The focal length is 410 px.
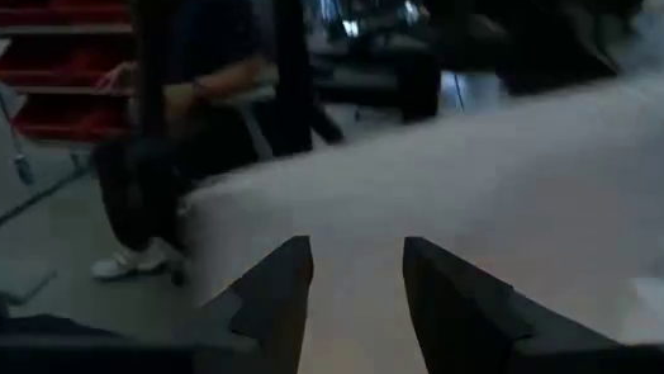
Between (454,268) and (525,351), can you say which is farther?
(454,268)

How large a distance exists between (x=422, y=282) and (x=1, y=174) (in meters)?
3.21

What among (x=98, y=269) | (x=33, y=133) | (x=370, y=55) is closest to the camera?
(x=370, y=55)

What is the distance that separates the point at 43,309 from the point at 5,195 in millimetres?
1136

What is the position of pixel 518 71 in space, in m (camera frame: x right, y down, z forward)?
(0.125, -0.077, 0.278)

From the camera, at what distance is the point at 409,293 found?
97 mm

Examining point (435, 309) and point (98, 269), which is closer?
point (435, 309)

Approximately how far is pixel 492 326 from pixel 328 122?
546 mm

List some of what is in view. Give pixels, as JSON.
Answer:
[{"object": "seated person", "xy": [180, 105]}]

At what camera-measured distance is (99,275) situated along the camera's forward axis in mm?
1711

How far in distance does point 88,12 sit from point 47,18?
0.877ft

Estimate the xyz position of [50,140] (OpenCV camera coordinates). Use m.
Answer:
(-1.722, -0.286, 2.419)

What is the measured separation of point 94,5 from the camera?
2100mm

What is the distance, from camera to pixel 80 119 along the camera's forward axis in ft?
7.98

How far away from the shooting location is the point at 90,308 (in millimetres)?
1551

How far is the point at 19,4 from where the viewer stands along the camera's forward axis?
86.08 inches

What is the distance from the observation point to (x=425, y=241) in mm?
101

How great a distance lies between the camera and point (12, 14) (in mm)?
2172
